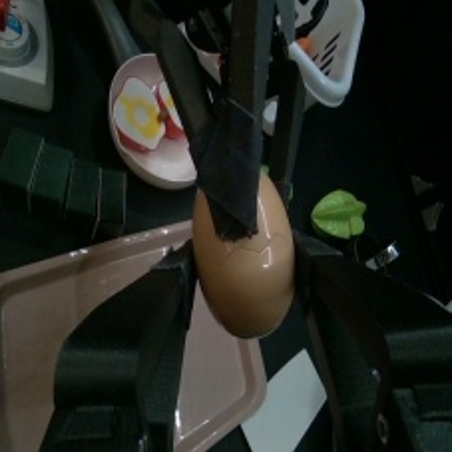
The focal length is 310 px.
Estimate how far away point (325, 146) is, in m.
0.473
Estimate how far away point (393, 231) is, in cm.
48.6
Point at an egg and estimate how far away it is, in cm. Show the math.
Position in the image: (138, 114)
Edges: (116, 122), (158, 108)
Size in the image = sqrt((158 - 116)^2 + (122 - 108)^2) = 44 px
True size: about 4.0 cm
Distance from the camera = focal length * true size / size in the image = 310 * 4.0 / 44 = 28.2 cm
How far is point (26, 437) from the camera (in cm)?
19.8
